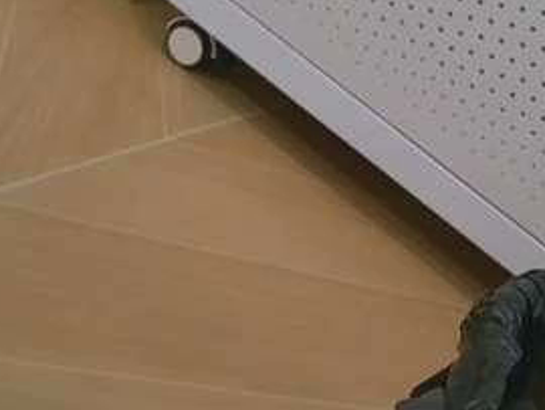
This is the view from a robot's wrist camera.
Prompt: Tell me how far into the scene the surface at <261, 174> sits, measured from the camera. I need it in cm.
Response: About 77.7 cm

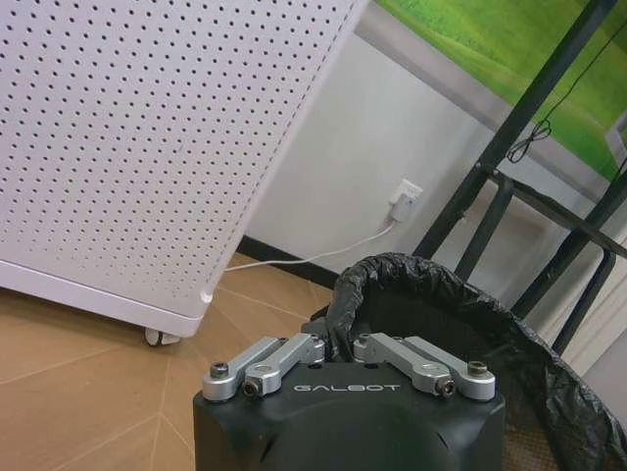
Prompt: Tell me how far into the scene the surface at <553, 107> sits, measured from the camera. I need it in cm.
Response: About 118.2 cm

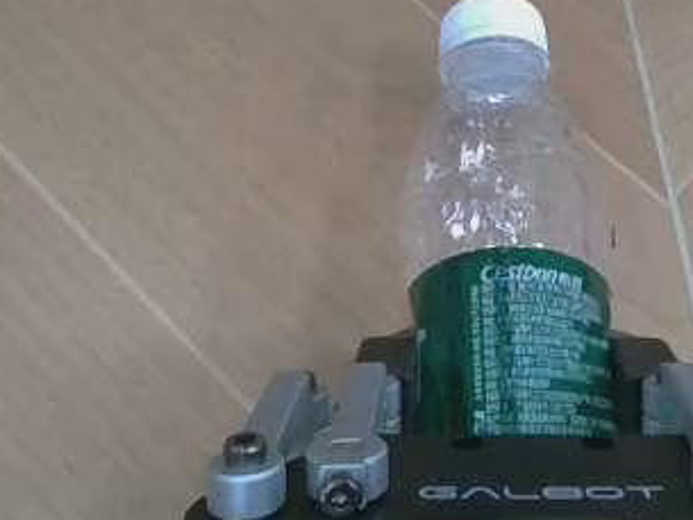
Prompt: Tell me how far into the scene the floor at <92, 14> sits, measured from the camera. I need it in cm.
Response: About 30.1 cm

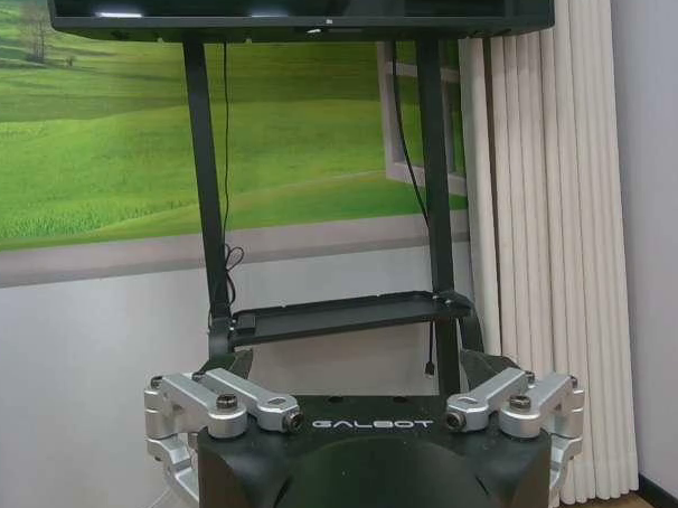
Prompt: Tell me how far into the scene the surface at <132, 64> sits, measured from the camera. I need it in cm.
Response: About 100.0 cm

